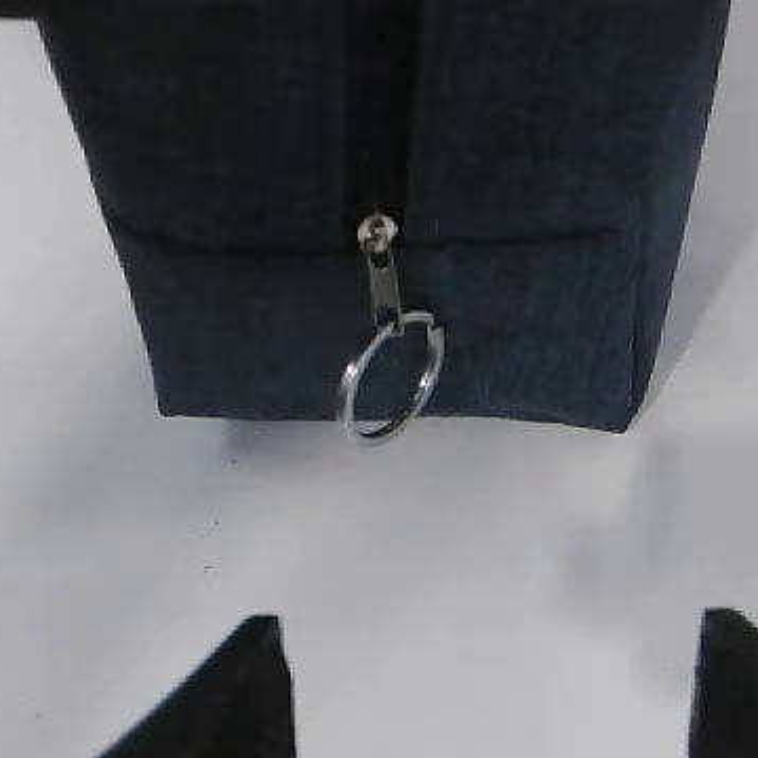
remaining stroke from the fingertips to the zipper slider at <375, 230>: 9 centimeters.
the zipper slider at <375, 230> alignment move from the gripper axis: Left 2 centimeters, up 3 centimeters.
